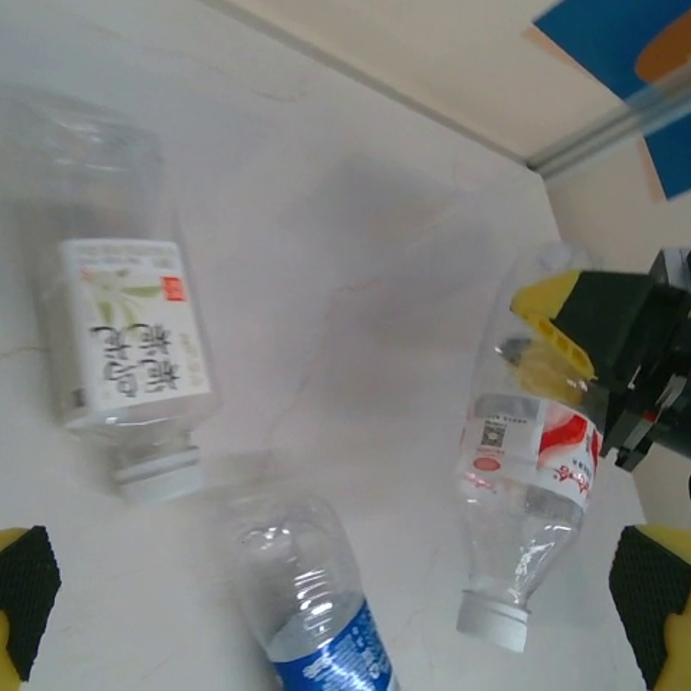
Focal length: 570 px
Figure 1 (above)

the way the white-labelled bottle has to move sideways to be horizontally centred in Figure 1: right.
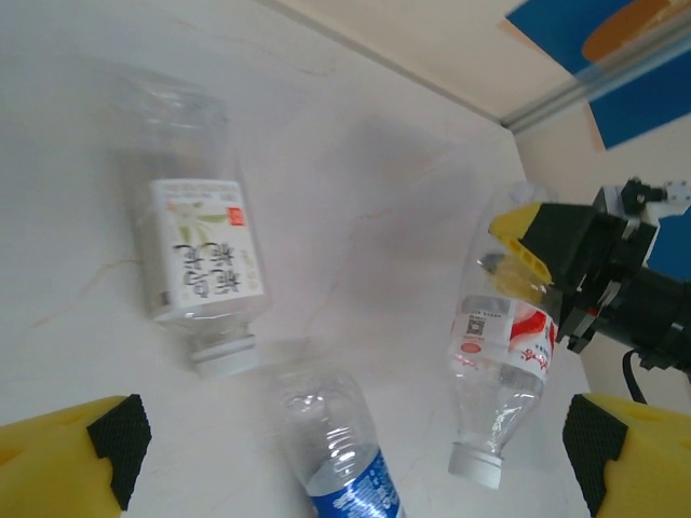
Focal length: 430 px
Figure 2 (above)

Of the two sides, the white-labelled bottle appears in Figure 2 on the left.
